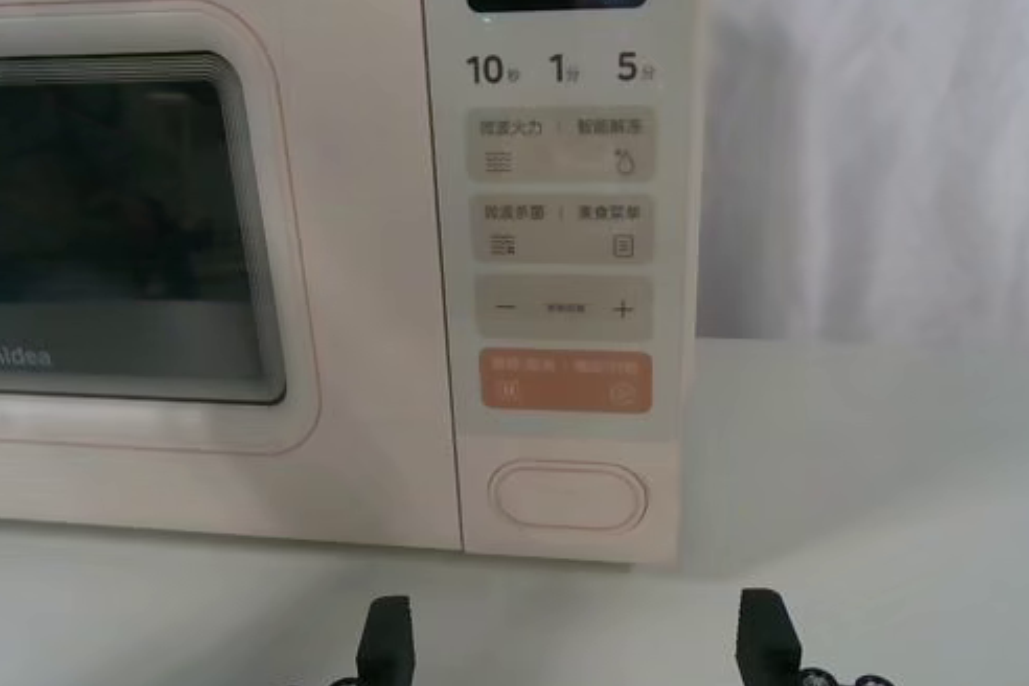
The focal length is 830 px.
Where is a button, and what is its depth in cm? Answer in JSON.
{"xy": [567, 496], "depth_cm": 29.9}
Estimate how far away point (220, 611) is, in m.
0.309
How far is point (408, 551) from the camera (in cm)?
34.1
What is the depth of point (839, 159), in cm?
57.0
